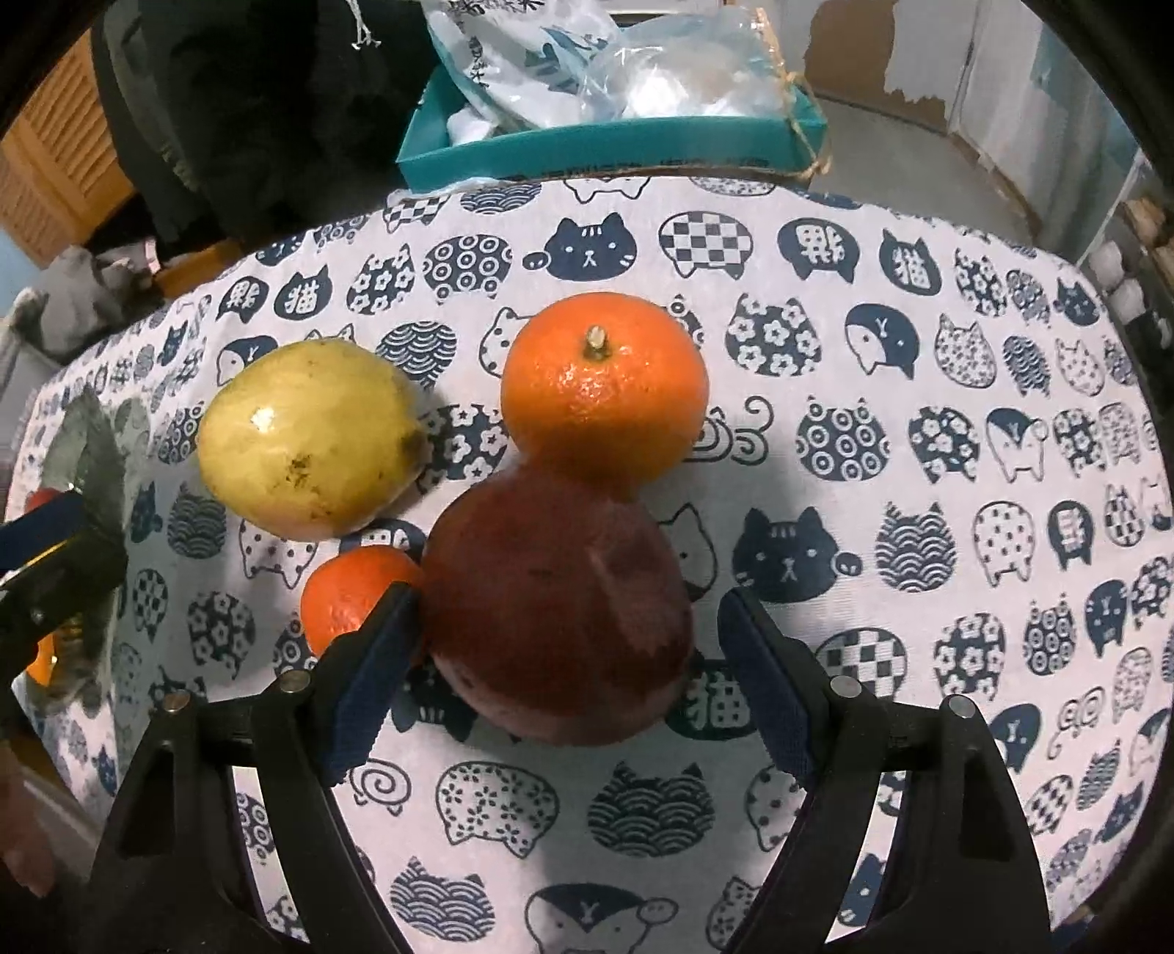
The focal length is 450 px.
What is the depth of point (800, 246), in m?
0.161
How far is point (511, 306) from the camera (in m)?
0.181
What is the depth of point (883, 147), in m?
0.458
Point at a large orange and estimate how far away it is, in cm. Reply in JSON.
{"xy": [605, 385], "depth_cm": 11.4}
